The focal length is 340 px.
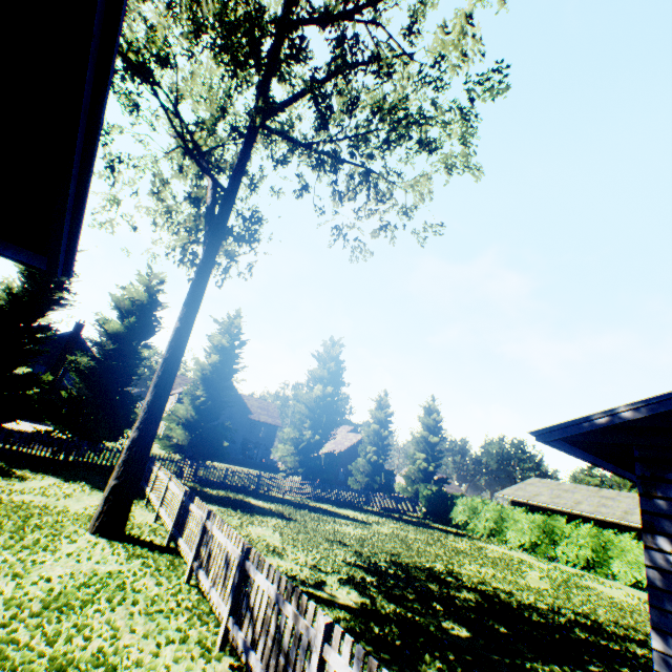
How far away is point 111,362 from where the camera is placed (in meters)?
19.9

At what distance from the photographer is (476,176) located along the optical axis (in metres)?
16.4

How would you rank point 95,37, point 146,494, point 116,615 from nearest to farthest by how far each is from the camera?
1. point 95,37
2. point 116,615
3. point 146,494

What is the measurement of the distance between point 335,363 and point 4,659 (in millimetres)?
27395

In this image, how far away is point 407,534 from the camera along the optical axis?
19.8 meters

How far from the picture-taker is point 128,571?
23.4ft

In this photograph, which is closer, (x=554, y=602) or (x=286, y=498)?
(x=554, y=602)

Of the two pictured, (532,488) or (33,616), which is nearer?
(33,616)

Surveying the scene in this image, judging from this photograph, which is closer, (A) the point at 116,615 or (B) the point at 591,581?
(A) the point at 116,615

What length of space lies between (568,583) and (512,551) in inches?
267

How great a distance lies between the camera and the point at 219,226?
11.4 m

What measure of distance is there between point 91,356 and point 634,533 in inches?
1357

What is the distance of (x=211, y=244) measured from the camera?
1134cm

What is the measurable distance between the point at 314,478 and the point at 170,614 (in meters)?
22.8

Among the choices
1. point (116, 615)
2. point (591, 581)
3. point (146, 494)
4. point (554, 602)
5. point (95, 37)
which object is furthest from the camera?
point (591, 581)

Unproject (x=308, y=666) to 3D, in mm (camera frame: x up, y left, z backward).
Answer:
(-3732, 314, -3797)

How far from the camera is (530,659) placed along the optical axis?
7.41 m

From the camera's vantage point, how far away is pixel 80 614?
5277 millimetres

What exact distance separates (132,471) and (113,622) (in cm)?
462

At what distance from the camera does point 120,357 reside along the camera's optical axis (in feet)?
67.4

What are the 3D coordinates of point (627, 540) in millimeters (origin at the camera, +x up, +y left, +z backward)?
(-12935, -18455, -21281)

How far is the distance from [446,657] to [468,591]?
5476 mm

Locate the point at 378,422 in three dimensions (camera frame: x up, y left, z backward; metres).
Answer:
(-8.66, -4.25, -33.59)
